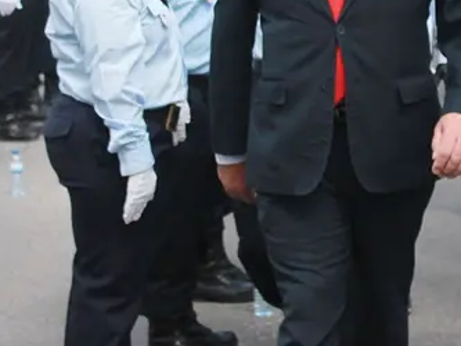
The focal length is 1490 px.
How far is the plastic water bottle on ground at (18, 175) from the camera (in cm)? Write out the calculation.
Edge pixels: (16, 148), (18, 196)
Real size ≈ 30.6 cm
Size in the image = √((18 - 16)² + (196 - 148)²) = 48 px
Distance from the camera = focal length × real size / size in the image = 1490 × 30.6 / 48 = 949.9 cm
